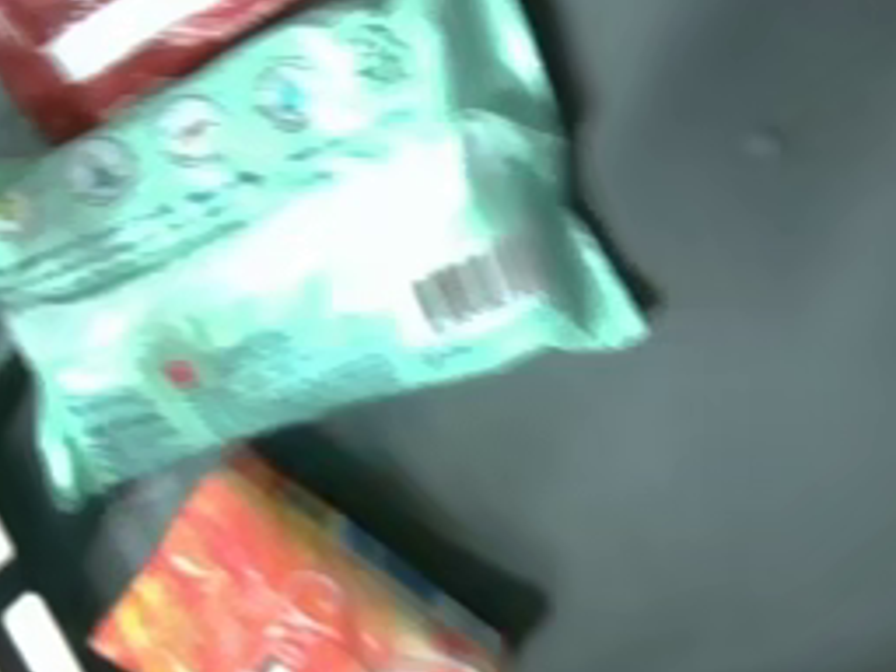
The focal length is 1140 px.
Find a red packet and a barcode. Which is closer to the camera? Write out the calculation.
Red packet: at (281, 628), depth: about 23.1 cm
Barcode: at (484, 281), depth: about 20.4 cm
Comparison: 20.4 < 23.1
Closer to the camera: barcode
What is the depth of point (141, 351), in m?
0.22
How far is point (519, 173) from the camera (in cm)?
20.3
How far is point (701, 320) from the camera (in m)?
0.22
